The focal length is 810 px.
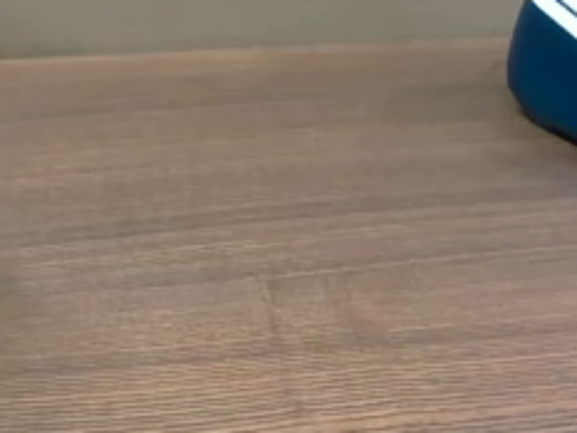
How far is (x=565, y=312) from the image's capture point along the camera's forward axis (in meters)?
0.395

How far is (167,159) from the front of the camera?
1.596 feet

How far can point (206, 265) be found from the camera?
1.332ft

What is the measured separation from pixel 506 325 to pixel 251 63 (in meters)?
0.305

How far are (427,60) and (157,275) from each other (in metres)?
0.323

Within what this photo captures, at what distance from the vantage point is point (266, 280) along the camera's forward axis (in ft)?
1.313

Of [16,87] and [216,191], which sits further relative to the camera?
[16,87]

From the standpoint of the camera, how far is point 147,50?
0.623 metres

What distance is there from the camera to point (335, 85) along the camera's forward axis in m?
0.583

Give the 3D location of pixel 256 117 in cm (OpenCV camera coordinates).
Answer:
(-2.3, -6.7, 53.8)

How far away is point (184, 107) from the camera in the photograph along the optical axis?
0.543m

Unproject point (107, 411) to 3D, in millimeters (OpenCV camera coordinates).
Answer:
(-73, 78, 325)

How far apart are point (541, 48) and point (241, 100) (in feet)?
0.638

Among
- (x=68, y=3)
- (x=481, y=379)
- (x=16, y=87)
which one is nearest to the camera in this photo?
(x=481, y=379)

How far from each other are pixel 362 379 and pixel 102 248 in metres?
0.148

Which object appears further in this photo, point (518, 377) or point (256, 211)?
point (256, 211)

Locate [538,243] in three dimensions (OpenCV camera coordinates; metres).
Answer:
(0.127, 0.013, 0.440)

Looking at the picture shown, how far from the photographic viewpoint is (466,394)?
1.146ft

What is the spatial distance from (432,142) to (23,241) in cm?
26.0

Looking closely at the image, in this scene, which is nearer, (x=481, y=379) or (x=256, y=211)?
(x=481, y=379)

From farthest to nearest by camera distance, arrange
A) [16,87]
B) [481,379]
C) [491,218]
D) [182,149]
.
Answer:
[16,87], [182,149], [491,218], [481,379]

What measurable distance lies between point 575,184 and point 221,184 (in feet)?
0.668

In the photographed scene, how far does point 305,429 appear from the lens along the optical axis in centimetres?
32.8
